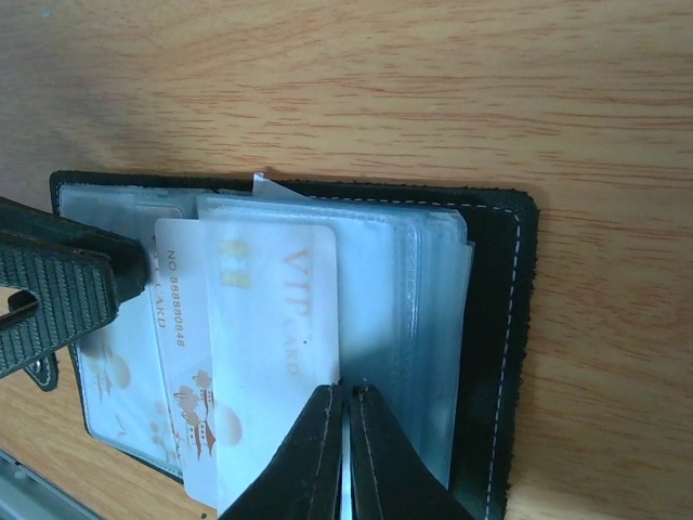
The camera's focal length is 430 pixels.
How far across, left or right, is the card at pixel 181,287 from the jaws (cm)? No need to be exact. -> 5 cm to the left
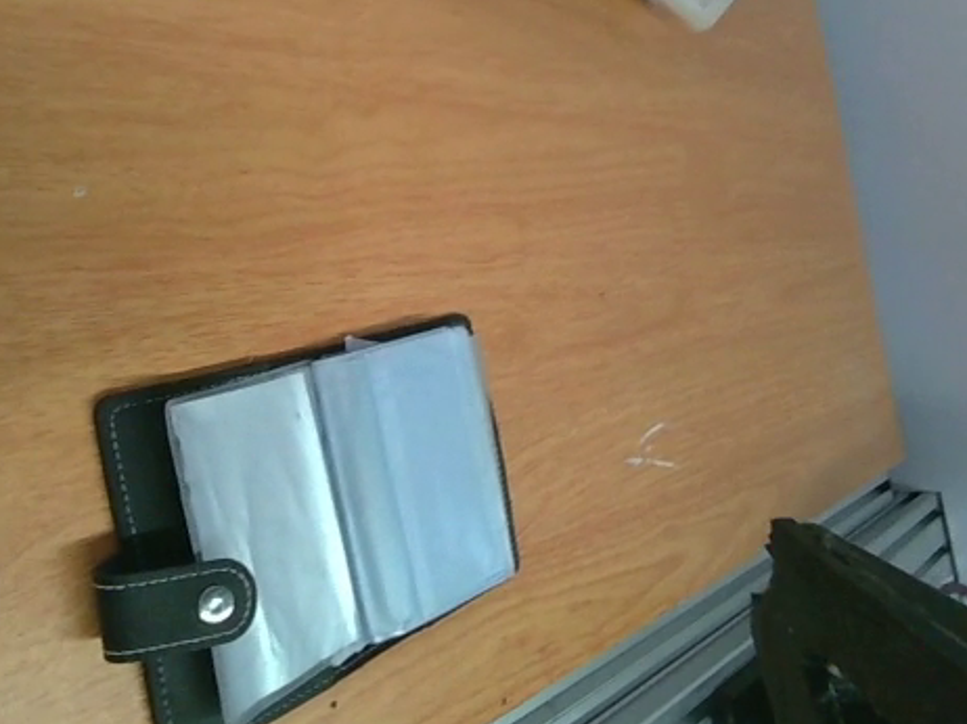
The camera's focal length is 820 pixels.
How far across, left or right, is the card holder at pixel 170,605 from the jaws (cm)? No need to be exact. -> 5 cm to the left
